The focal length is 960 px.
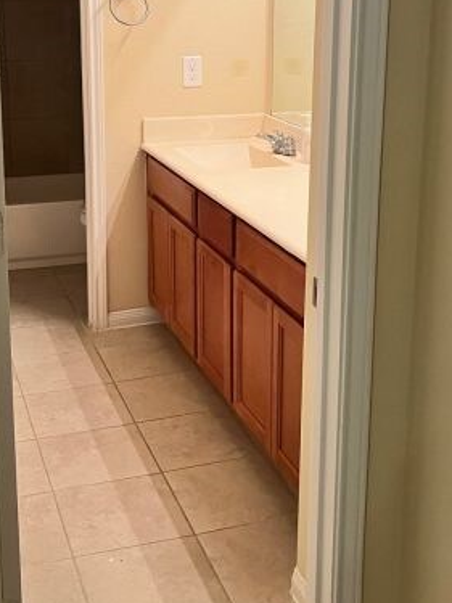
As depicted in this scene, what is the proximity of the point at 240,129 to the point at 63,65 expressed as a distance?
191 cm

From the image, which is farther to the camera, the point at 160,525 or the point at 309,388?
the point at 160,525

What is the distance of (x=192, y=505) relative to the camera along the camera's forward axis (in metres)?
2.92

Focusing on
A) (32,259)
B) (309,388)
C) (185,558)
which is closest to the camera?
(309,388)

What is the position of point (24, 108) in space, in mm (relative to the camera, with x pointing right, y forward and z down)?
(-1171, 5495, -1120)

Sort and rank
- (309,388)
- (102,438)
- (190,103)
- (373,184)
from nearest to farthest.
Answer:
(373,184)
(309,388)
(102,438)
(190,103)

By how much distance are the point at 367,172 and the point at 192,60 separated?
232 cm

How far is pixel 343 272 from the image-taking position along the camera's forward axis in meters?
1.75

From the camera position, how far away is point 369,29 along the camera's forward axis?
1.60 meters

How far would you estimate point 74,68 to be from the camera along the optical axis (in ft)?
18.1

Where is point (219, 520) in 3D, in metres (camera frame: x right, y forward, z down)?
(-0.02, 2.85, 0.62)

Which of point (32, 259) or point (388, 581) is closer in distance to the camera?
point (388, 581)

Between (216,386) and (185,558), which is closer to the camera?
(185,558)

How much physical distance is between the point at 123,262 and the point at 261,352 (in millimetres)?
1328

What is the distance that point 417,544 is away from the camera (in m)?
1.90

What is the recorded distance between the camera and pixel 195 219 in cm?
342

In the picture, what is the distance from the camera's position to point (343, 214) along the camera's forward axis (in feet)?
5.61

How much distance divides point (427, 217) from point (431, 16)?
354 millimetres

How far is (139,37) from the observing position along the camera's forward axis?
12.3ft

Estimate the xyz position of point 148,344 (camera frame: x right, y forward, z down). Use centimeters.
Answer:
(-32, 403, 18)

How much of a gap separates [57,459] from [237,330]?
0.71 metres

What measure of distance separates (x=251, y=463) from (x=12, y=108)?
3.13 metres

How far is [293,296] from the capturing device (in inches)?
102
